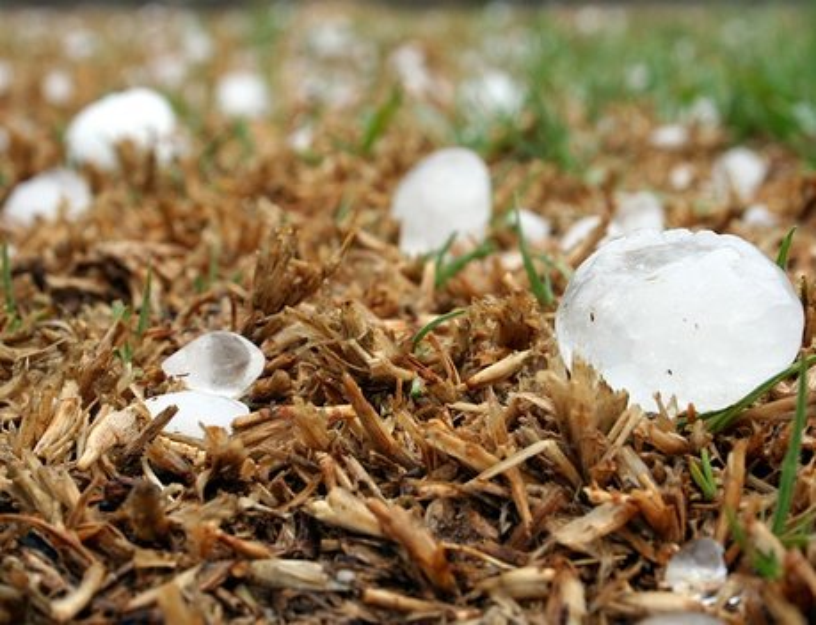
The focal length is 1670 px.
To grasp the round ice ball at (681, 316), what opening width is needed? Measure in m. Number only. Answer: 0.042
